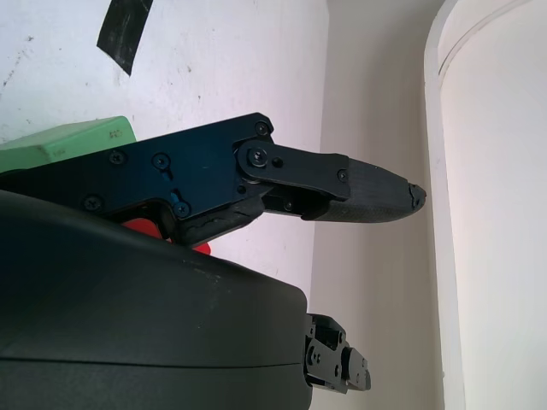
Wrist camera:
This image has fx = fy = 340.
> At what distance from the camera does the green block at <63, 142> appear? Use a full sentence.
The estimated depth of the green block at <63, 142> from the camera is 13.3 cm.
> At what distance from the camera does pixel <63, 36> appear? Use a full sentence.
The estimated depth of pixel <63, 36> from the camera is 18.5 cm.
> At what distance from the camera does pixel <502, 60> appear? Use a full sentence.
The estimated depth of pixel <502, 60> from the camera is 108.8 cm.
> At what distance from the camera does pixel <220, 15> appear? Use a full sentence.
The estimated depth of pixel <220, 15> from the camera is 35.3 cm.
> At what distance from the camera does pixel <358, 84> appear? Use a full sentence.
The estimated depth of pixel <358, 84> from the camera is 121.8 cm.
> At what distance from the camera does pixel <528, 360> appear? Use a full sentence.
The estimated depth of pixel <528, 360> from the camera is 76.9 cm.
